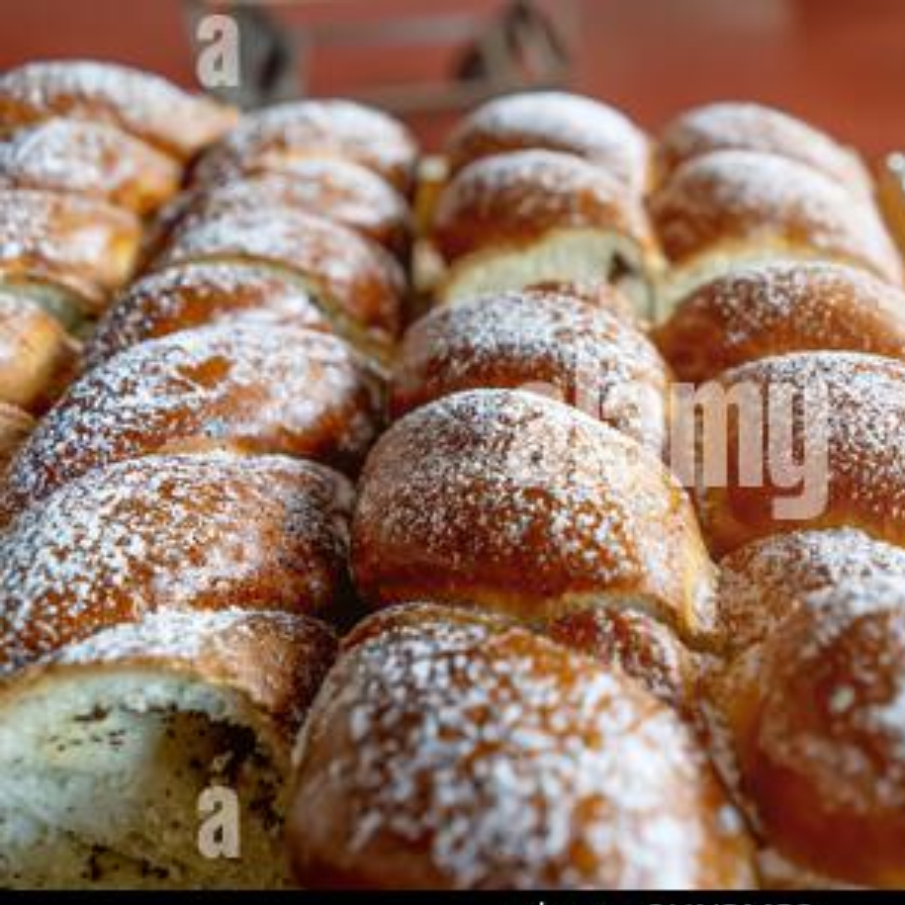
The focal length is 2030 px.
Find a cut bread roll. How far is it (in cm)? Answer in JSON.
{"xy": [541, 229], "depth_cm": 73.5}
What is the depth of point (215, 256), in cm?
70.0
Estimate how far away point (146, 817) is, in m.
0.53
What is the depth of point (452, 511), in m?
0.55
